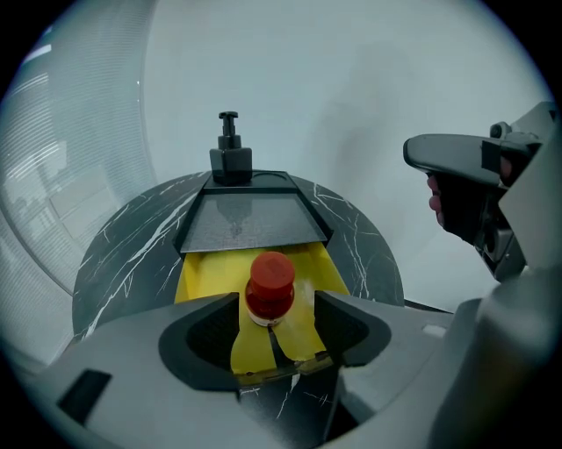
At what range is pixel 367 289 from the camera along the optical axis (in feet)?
0.620

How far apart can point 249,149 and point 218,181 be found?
0.301ft

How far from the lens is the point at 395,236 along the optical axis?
1.939ft

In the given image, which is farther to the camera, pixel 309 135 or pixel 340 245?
pixel 309 135

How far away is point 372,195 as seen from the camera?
21.50 inches

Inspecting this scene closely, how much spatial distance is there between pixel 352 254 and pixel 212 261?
0.263 m

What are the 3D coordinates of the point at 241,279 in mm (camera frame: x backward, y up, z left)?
(-181, -81, 59)

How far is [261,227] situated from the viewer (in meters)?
0.188

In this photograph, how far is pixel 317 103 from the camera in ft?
1.390

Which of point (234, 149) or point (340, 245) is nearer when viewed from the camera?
point (234, 149)

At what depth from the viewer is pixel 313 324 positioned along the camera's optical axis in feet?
0.466

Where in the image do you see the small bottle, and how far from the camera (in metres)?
(268, 285), 0.076 metres

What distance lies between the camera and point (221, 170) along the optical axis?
0.748 feet

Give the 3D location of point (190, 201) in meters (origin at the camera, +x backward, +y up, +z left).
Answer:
(-0.333, 0.066, 0.260)

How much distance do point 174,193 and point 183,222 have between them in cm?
32.0

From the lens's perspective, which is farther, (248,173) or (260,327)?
(248,173)

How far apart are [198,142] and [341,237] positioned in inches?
37.39

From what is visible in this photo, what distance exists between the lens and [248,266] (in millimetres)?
199
